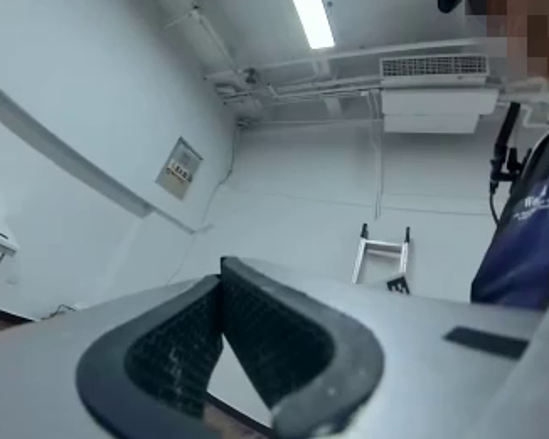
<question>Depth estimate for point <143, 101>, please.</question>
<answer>203 centimeters.</answer>
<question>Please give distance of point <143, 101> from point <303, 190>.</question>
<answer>201 centimeters.</answer>
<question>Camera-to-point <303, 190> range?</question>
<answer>299 centimeters.</answer>
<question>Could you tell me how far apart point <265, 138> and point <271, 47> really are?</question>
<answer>132 centimeters.</answer>
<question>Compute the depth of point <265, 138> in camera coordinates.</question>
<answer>350 centimeters.</answer>
